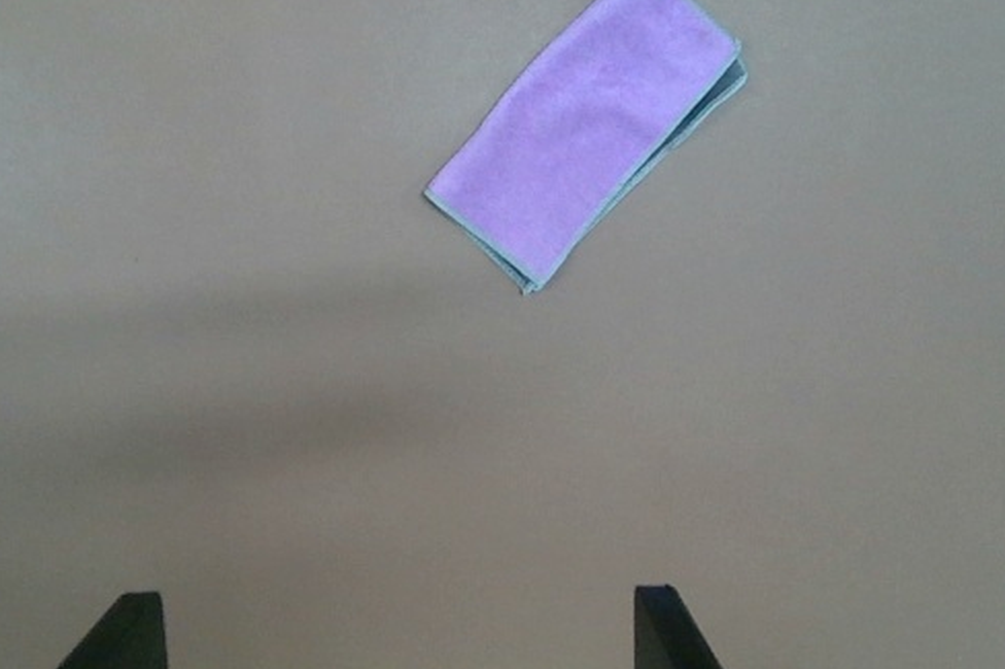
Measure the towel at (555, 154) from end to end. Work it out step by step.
Physical size ~ 23.7 cm
Endpoints: (475, 237), (698, 9)
Size in the image = sqrt((698 - 475)**2 + (237 - 9)**2) = 319 px
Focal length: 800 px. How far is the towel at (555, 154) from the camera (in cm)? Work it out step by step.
Distance from the camera = focal length * physical size / size in the image = 800 * 23.7 / 319 = 59.4 cm
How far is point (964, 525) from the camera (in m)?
0.66
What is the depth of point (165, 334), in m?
0.63
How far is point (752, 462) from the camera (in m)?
0.65
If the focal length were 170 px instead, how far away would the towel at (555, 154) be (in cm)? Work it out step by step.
Distance from the camera = focal length * physical size / size in the image = 170 * 23.7 / 319 = 12.6 cm
